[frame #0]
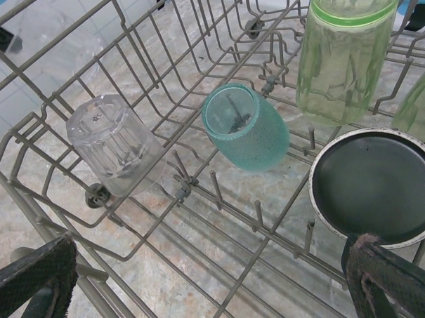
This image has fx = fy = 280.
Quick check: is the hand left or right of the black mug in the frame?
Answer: left
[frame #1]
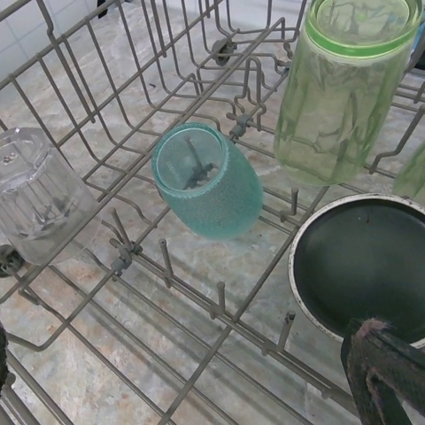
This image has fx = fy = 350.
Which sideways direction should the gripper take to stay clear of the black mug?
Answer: left
